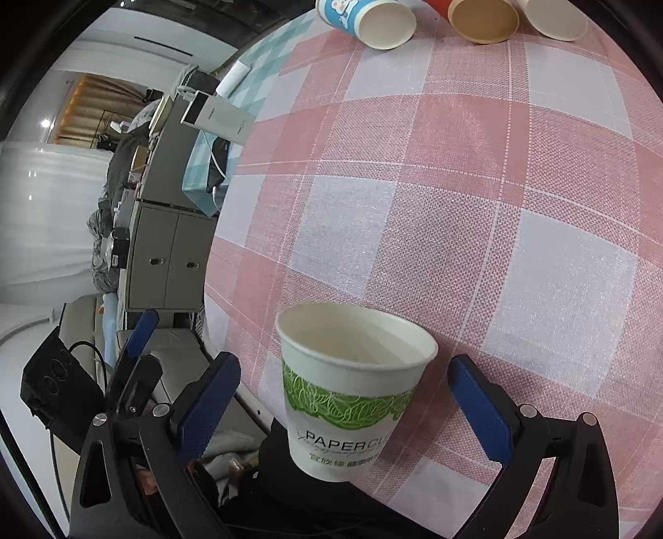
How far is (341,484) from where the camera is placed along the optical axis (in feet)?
0.551

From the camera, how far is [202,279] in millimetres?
1034

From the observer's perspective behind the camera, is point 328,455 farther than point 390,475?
No

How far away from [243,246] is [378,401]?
210 millimetres

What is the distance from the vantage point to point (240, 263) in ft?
0.804

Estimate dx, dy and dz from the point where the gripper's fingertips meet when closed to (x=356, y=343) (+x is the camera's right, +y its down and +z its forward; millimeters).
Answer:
(7, -6, 7)

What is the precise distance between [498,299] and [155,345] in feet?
4.950

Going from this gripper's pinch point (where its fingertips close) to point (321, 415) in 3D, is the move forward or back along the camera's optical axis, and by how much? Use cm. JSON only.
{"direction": "back", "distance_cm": 3.5}

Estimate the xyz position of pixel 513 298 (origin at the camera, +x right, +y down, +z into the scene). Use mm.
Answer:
(85, 5, 107)

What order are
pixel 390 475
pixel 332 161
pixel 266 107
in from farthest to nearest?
1. pixel 266 107
2. pixel 332 161
3. pixel 390 475

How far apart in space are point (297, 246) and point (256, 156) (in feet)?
0.450

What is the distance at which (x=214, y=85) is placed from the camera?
0.967 m

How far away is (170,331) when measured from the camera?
1.268m

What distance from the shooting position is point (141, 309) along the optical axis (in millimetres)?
825

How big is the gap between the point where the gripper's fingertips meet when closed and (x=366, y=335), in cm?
1.8

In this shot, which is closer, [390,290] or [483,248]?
[483,248]

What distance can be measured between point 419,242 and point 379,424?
3.83 inches

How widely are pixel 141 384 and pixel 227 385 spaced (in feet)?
0.288

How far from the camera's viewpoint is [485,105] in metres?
0.110

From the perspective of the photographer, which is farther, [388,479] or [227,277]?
[227,277]

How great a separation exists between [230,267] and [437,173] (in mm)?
223

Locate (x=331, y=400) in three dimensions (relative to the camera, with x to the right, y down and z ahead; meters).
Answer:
(-0.004, 0.043, 0.090)

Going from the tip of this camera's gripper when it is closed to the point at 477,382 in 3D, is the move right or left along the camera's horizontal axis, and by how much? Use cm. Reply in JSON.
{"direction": "right", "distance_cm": 5.2}

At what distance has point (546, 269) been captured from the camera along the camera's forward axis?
0.096m

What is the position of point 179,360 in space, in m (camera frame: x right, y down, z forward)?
(-0.865, 0.383, 1.106)

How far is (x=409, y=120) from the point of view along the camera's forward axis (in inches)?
5.58

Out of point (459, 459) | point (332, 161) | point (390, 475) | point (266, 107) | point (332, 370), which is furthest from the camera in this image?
point (266, 107)
